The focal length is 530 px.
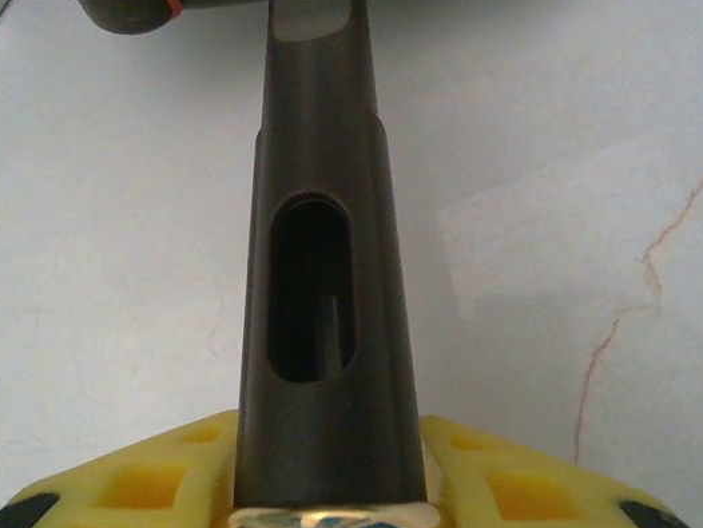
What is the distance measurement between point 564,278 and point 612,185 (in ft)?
0.082

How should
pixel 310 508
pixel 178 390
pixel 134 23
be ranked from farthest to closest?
pixel 178 390 > pixel 134 23 > pixel 310 508

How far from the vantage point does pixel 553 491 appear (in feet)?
0.243

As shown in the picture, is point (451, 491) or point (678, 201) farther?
point (678, 201)

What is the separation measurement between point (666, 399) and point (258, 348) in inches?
3.74

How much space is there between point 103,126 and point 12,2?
7.3 centimetres

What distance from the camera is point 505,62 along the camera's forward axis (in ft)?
0.448

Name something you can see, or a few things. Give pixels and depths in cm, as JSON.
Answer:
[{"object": "brush handle", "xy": [320, 266], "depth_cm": 8.1}]

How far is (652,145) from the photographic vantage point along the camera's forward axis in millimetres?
125

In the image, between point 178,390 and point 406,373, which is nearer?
point 406,373

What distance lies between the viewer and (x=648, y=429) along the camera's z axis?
0.117 metres

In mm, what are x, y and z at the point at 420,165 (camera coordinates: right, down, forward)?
(18, -26, 139)

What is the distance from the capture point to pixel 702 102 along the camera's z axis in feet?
0.404

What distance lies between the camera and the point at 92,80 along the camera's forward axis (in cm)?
17.3

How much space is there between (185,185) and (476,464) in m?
0.119

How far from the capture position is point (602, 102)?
0.423ft

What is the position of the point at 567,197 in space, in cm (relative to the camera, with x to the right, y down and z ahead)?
(5.2, -1.6, 12.8)

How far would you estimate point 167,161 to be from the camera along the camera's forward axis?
0.160m
